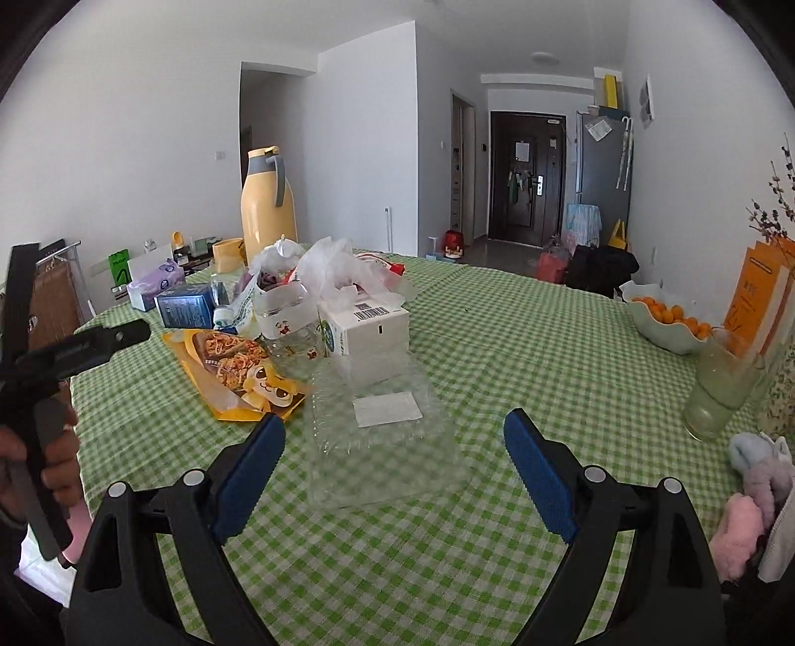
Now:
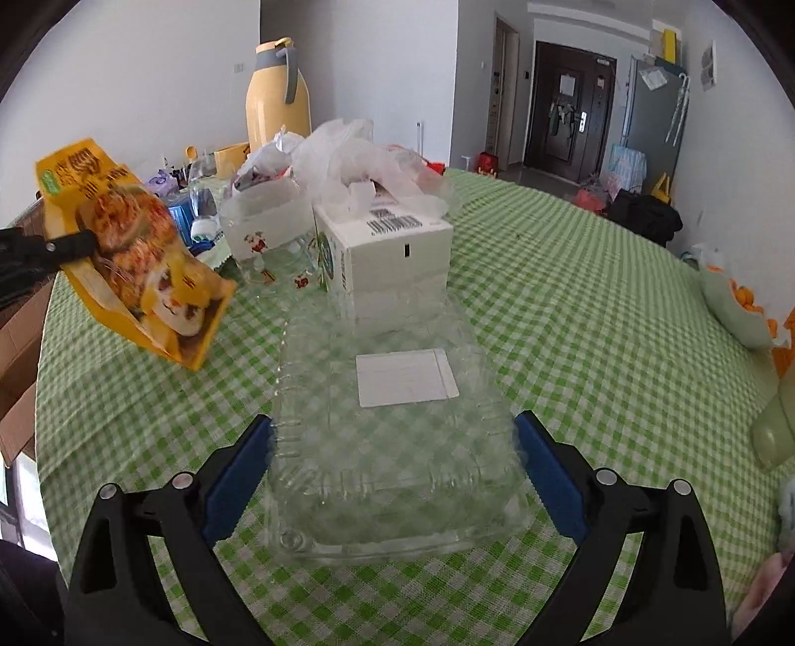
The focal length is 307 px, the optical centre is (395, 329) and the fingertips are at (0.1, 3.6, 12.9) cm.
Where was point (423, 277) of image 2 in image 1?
[392, 346]
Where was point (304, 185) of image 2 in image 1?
[309, 287]
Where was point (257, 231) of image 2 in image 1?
[283, 320]
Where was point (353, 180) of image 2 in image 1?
[342, 284]
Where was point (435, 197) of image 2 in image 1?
[395, 293]
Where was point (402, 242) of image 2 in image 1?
[377, 324]
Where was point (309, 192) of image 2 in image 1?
[313, 292]
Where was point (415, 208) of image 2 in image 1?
[383, 302]
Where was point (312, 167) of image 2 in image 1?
[314, 274]
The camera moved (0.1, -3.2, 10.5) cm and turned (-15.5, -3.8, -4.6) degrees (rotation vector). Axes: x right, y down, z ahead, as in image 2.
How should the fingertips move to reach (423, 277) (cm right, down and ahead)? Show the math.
Match in image 1: (392, 346)
Lens distortion: too large to triangulate
Depth ≈ 19.3 cm
Right of the camera = (x - centre x) × depth / focal length = (423 - 395) × 19.3 / 307 = 1.8 cm
Down from the camera = (y - centre y) × depth / focal length = (277 - 329) × 19.3 / 307 = -3.3 cm
Offset = (right, down, depth) - fingertips = (1.8, -3.3, 19.3) - (0.1, 3.6, 12.9) = (1.7, -6.9, 6.4) cm
Between the fingers? no
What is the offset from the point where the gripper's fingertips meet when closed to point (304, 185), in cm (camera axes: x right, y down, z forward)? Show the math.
Match in image 1: (309, 287)
Lens distortion: too large to triangulate
Depth ≈ 20.0 cm
Right of the camera ≈ -6.6 cm
Down from the camera ≈ -10.5 cm
Offset = (right, down, depth) - fingertips = (-6.6, -10.5, 20.0) - (0.1, 3.6, 12.9) = (-6.7, -14.1, 7.1) cm
Between the fingers? no
